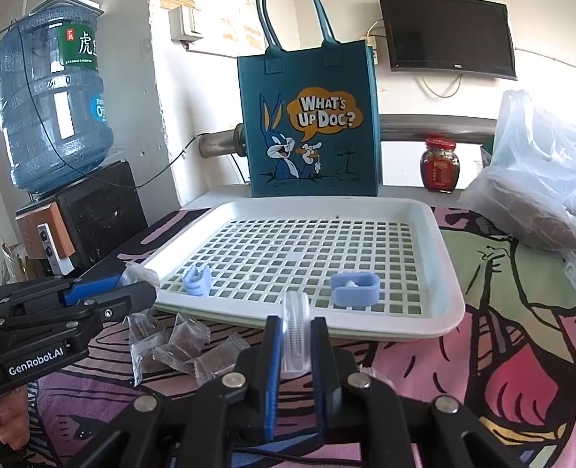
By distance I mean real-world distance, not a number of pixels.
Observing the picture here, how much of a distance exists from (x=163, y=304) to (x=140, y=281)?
0.06 m

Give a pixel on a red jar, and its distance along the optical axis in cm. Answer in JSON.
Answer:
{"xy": [441, 165], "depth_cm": 48.1}

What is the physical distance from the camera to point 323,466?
121 millimetres

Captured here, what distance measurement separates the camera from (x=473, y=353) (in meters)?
0.17

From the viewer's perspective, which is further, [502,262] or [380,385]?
[502,262]

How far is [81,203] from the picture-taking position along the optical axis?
44.2cm

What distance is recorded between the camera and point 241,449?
136 millimetres

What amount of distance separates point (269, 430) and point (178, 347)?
15.8cm

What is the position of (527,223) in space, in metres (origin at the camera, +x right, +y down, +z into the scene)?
(0.303, -0.018, 0.271)

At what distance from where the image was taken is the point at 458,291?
19.0 cm

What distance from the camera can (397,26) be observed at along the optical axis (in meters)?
1.14

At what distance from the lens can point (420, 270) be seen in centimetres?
26.3

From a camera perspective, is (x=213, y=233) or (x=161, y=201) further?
(x=161, y=201)

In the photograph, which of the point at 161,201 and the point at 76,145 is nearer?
the point at 76,145

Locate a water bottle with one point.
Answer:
[51,97]

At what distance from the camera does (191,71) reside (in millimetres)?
609

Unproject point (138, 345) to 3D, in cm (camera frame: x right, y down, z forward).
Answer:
(-12.3, 8.9, 19.9)

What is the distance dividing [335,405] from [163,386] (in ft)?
0.57

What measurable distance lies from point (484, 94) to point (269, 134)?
1.43 metres

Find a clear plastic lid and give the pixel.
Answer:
(295, 332)
